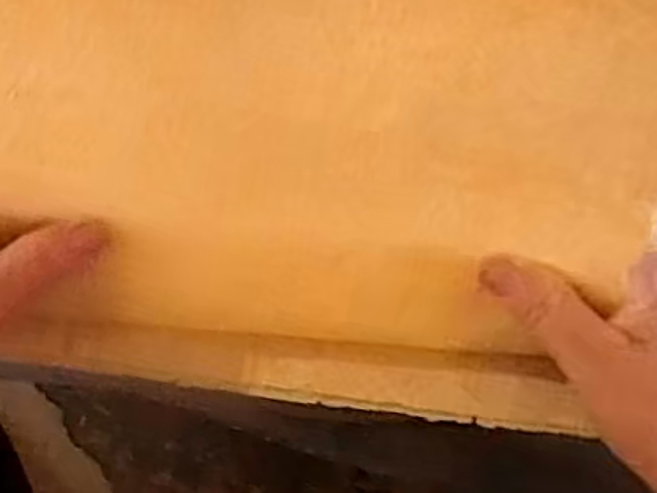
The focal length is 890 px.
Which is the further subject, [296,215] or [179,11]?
[296,215]

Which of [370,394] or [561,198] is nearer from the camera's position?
[561,198]

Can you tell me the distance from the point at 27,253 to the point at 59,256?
1.6 centimetres

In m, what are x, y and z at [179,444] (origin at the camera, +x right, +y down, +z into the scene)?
(-0.150, 0.199, 0.876)

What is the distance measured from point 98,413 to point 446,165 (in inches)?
24.52

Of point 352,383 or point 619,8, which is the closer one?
point 619,8

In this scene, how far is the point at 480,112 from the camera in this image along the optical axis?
337 millimetres

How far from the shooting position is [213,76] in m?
0.340

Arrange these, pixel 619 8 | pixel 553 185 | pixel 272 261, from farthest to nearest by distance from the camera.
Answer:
pixel 272 261
pixel 553 185
pixel 619 8

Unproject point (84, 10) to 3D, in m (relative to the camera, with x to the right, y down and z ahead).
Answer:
(-0.087, -0.083, 0.312)

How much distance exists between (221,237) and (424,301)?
0.296 ft

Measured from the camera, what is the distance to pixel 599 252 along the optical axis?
35.9 centimetres

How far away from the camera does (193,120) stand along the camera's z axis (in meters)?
0.350

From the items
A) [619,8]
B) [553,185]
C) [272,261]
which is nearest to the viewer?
[619,8]

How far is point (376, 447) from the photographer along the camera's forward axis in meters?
0.891

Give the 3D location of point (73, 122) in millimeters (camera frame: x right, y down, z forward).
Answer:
(-99, -48, 338)

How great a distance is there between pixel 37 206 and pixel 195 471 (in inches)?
22.37

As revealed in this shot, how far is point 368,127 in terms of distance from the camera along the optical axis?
1.150 feet

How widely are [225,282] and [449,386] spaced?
0.375ft

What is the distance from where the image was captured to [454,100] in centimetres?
33.7

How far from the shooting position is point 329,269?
1.278 ft

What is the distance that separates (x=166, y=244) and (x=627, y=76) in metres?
0.186

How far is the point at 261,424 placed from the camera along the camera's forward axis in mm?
886
